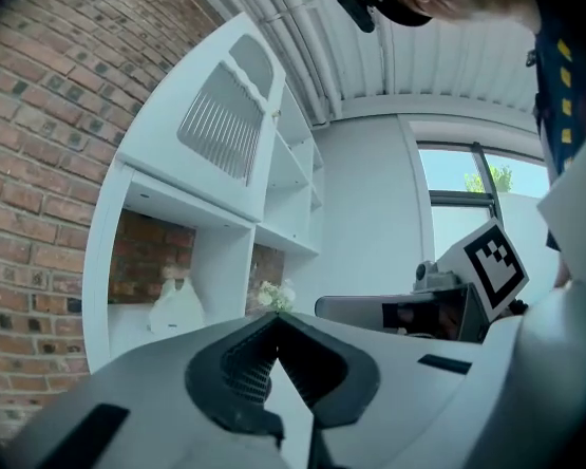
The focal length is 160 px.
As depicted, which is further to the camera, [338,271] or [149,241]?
[338,271]

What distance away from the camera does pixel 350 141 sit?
142.9 cm

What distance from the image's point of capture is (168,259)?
1.434ft

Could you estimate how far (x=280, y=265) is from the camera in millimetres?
1093

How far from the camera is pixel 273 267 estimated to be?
108.7 centimetres

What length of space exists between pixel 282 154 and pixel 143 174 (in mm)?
522

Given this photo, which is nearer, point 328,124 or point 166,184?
point 166,184

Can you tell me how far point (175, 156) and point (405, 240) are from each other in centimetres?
137.5

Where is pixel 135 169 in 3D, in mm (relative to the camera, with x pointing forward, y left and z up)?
(137, 193, 83)

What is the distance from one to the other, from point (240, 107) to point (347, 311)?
17.02 inches

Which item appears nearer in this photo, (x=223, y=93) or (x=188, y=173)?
(x=188, y=173)

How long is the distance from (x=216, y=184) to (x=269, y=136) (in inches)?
9.81

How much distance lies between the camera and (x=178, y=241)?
1.555 ft

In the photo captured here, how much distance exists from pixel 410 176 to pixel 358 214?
1.974 ft

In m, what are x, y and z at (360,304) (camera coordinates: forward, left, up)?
(0.132, -0.061, -0.062)

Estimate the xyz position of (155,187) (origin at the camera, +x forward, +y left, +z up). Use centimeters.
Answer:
(16.4, 18.0, 6.4)

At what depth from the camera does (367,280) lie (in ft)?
3.442

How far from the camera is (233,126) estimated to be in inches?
11.19

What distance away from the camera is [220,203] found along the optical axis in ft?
0.869

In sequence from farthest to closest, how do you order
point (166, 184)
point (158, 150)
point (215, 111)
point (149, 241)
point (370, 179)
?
point (370, 179)
point (149, 241)
point (215, 111)
point (166, 184)
point (158, 150)

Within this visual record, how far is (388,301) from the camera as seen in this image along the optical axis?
0.117 meters

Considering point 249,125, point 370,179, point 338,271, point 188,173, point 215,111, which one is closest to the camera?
point 188,173

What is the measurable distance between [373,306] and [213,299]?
0.378 m
